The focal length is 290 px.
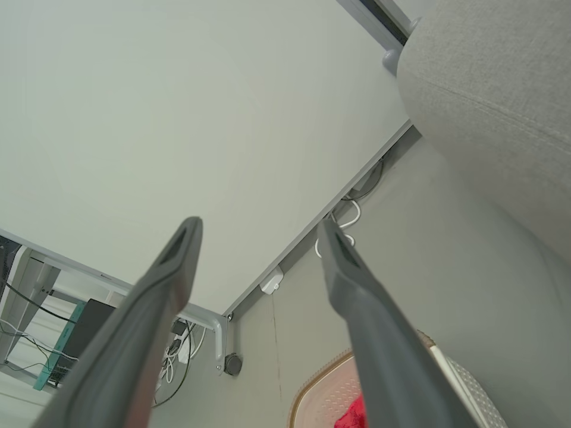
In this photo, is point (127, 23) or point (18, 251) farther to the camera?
point (18, 251)

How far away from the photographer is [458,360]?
0.481 meters

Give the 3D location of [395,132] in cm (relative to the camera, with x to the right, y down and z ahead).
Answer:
(28.1, -21.0, 76.5)

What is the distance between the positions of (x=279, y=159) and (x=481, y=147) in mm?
521

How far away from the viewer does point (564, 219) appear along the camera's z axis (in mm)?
214

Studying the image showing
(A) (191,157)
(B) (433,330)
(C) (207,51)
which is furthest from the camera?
(A) (191,157)

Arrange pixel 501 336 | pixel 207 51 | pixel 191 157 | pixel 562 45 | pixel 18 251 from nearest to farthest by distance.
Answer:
pixel 562 45, pixel 501 336, pixel 207 51, pixel 191 157, pixel 18 251

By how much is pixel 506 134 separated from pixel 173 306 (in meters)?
0.273

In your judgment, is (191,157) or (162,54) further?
(191,157)

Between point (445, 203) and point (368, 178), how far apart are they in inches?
10.68

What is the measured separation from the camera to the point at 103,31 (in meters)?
0.541

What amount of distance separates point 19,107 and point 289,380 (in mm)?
910

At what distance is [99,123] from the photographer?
2.074ft

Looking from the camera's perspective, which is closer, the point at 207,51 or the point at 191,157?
the point at 207,51

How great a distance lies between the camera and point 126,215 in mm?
772

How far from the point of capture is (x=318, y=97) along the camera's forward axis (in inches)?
26.94

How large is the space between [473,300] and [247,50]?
2.110 ft

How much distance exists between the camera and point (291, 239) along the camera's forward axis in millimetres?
902

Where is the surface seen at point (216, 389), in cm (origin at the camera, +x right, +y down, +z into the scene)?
(-24.1, 61.1, 98.7)

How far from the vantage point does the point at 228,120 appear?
680 millimetres

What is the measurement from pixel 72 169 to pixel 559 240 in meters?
0.884

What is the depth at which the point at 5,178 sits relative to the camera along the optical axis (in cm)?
65.9

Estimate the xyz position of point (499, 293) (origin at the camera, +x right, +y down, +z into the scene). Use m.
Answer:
(0.343, 0.129, 0.484)
